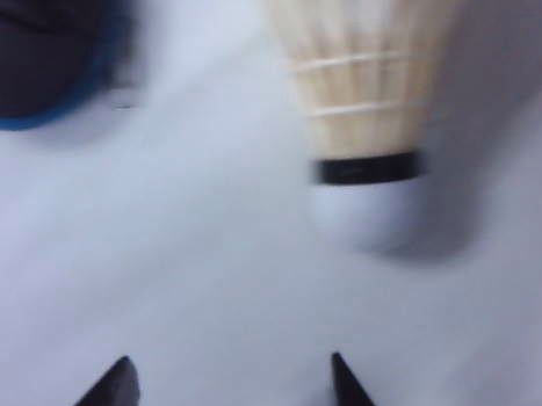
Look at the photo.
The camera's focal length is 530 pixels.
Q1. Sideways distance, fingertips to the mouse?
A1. left by 5.8 cm

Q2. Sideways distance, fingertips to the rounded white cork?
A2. right by 2.9 cm

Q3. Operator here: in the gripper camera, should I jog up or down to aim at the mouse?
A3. up

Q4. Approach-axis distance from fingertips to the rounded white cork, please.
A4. ~3.5 cm

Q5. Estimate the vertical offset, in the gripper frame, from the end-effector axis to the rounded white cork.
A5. up by 0.6 cm

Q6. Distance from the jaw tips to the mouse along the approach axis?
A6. ~6.7 cm

